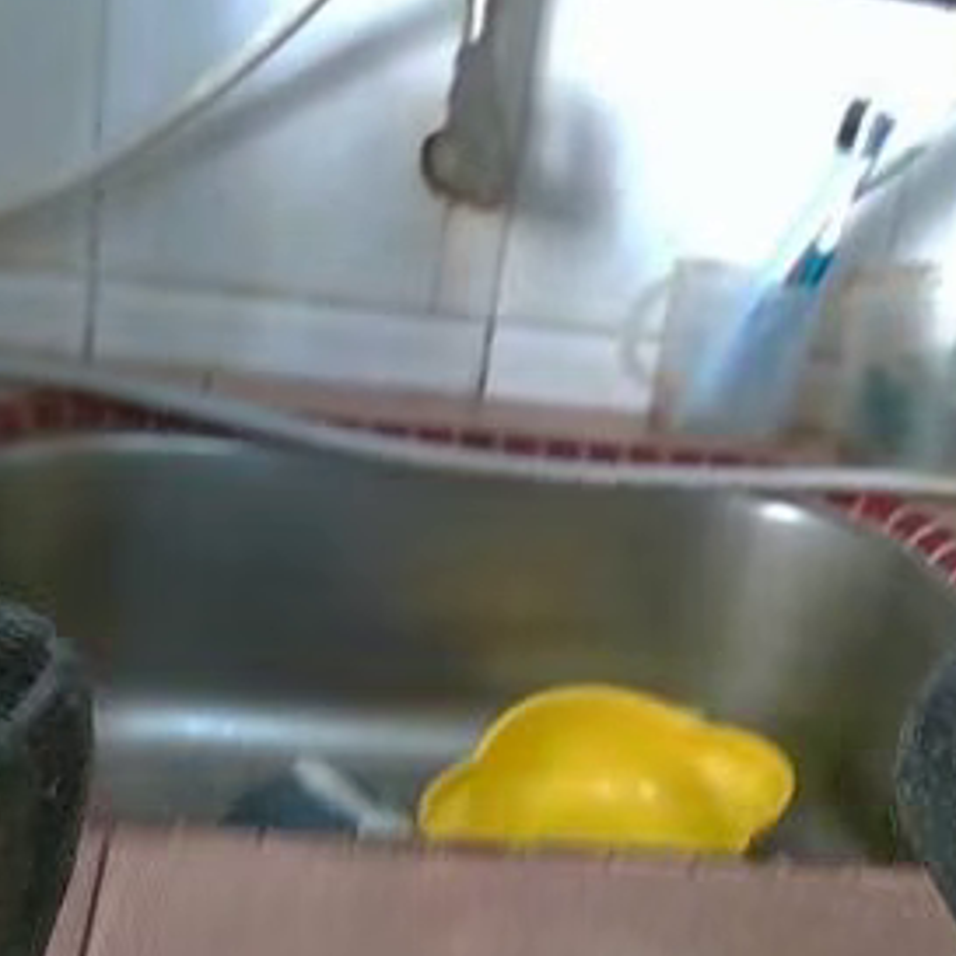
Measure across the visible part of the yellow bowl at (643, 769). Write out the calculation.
True size ≈ 12.9 cm
Endpoints: (466, 760), (791, 777)
Size in the image = sqrt((791 - 466)^2 + (777 - 760)^2) = 325 px
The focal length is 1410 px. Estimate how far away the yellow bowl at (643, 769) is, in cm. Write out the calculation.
Distance = focal length * true size / size in the image = 1410 * 12.9 / 325 = 56.0 cm
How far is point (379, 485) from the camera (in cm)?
62.1
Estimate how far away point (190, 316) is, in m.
0.679
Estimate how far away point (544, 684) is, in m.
0.667
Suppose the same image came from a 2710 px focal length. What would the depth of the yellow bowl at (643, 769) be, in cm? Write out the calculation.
Distance = focal length * true size / size in the image = 2710 * 12.9 / 325 = 107.6 cm
